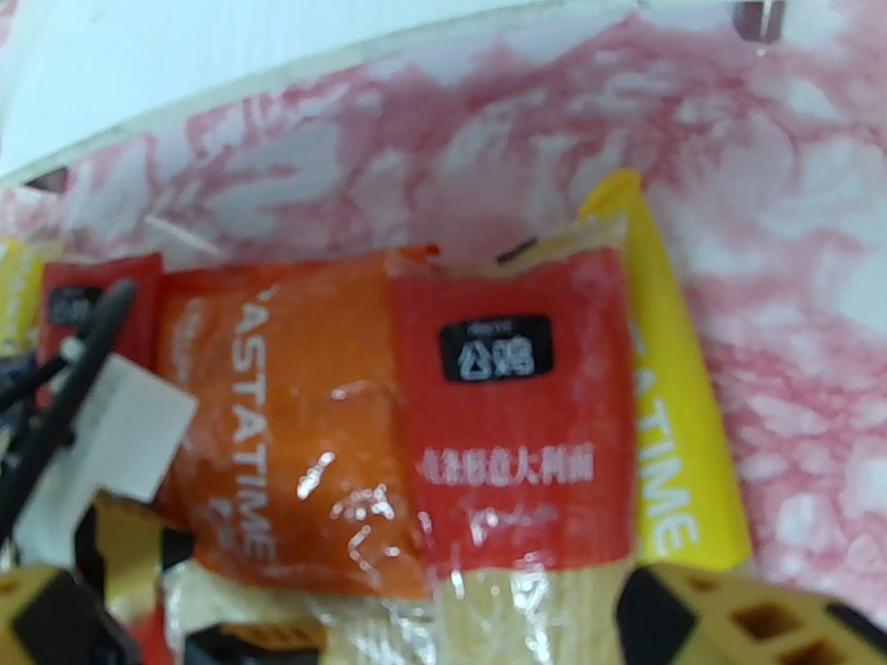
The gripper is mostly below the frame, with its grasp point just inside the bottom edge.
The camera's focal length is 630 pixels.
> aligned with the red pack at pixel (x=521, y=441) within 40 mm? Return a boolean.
false
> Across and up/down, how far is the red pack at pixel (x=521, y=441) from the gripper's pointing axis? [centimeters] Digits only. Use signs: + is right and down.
(5.4, 4.4)
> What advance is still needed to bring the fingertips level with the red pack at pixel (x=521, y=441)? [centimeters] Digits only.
10.0
